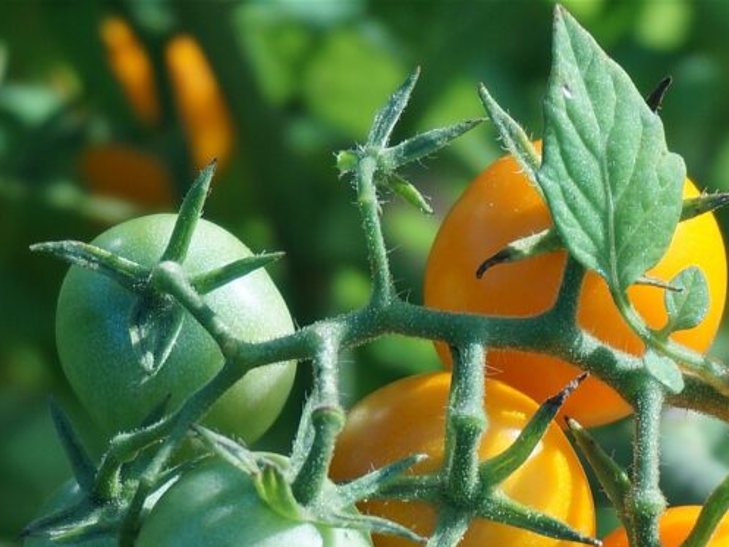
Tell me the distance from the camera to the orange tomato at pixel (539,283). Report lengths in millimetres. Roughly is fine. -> 237 mm
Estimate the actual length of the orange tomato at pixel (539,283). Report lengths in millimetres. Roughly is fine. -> 30 mm
